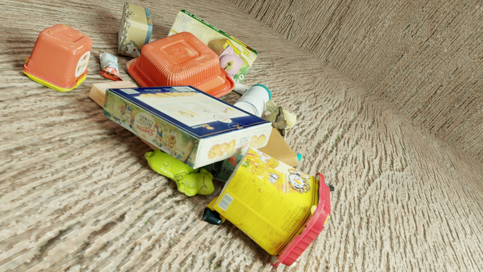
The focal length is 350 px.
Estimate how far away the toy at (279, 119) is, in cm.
80.4
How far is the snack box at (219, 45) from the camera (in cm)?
96.2
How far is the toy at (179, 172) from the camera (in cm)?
49.8
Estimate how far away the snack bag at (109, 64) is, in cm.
66.6
